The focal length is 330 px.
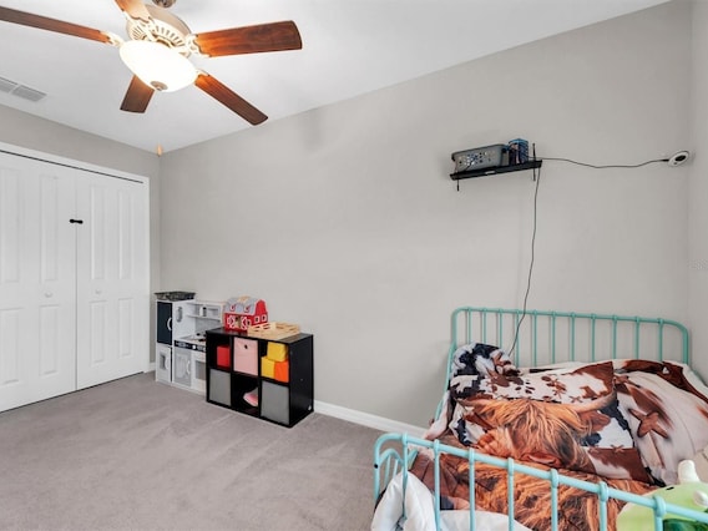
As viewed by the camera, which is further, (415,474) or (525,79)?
(525,79)

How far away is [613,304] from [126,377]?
4.22 m

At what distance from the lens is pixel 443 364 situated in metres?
2.26

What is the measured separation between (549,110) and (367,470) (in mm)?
2347

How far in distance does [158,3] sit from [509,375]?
99.9 inches

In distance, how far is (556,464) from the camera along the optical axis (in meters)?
1.34

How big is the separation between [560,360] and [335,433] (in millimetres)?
1531

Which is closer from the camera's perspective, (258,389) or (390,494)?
(390,494)

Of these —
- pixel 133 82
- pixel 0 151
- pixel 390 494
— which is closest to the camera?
pixel 390 494

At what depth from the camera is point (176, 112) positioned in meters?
2.76

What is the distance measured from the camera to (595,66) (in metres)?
1.86

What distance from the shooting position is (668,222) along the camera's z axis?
1713 millimetres

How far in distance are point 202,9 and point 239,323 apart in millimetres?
2190

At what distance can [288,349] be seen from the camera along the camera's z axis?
2.49 meters

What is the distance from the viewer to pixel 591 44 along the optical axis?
187 cm

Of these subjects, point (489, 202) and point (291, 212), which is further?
point (291, 212)

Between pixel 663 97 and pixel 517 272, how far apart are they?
3.54 ft

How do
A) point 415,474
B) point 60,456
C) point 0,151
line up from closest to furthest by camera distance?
point 415,474 < point 60,456 < point 0,151

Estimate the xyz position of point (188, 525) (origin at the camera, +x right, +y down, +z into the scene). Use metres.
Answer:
(-0.78, 1.22, 1.52)

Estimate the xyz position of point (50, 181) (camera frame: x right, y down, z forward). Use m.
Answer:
(-2.71, -0.75, 2.82)

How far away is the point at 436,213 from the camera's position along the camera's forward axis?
227 centimetres

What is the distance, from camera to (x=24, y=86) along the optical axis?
7.52ft

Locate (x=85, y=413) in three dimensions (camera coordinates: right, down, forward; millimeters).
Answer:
(-2180, 1195, 2576)
